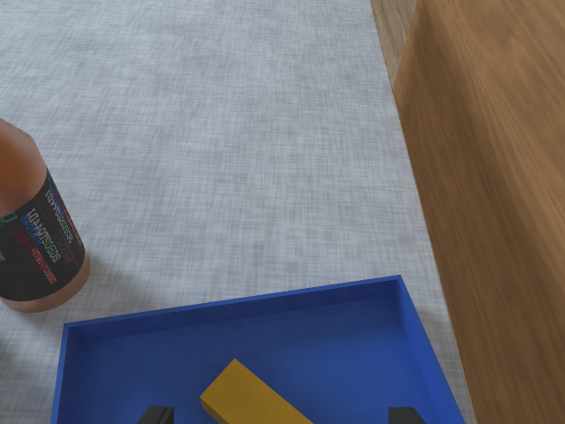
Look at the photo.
What is the direct line distance between the surface at (342, 23) and the surface at (492, 365)? Answer in inches.

18.6 in

What is the direct line distance between the surface at (48, 364) and the surface at (27, 70)? Answer in inches.

13.6 in

What is the direct line distance between the surface at (297, 27) and the surface at (189, 219)? Answer in inches.

13.4 in

How much distance separates the camera from the surface at (48, 364)? Answer in inches.

10.6 in

